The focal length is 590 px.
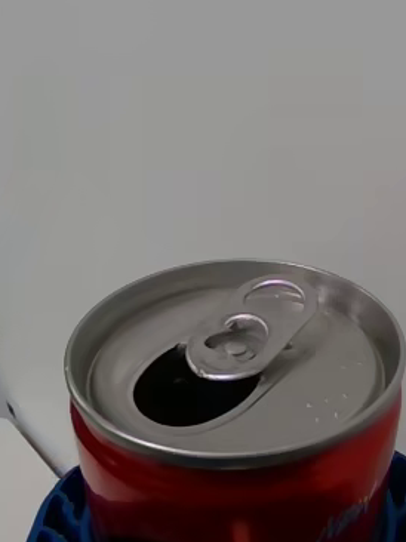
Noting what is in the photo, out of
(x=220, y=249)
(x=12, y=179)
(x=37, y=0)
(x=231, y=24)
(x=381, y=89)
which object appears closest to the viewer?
(x=381, y=89)

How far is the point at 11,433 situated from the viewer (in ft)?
2.484

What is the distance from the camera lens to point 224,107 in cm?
25.4

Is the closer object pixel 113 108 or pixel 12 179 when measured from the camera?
pixel 113 108

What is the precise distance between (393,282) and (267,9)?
11.3 centimetres

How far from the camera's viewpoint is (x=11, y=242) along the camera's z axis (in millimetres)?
562

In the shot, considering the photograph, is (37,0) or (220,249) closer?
(220,249)

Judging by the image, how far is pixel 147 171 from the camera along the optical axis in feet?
1.057

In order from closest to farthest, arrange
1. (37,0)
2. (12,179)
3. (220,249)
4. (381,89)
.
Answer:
(381,89) → (220,249) → (37,0) → (12,179)

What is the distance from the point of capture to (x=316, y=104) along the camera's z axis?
8.35 inches

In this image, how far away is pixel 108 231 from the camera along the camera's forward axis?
38.5 centimetres

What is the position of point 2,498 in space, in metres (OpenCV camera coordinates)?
(-0.219, 0.250, 0.649)

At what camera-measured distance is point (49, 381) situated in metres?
0.605

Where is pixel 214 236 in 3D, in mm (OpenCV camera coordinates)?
(6, -17, 289)

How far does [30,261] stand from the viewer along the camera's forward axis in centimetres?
53.5

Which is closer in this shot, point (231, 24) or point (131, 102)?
point (231, 24)

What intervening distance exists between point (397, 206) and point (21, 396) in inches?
24.16

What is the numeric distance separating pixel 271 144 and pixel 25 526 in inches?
20.83

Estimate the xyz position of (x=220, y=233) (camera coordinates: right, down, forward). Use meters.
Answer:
(0.009, -0.018, 0.285)

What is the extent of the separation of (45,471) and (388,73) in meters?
0.626

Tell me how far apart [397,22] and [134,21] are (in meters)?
0.154

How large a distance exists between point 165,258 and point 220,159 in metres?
0.087

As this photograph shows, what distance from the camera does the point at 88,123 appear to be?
0.360 m
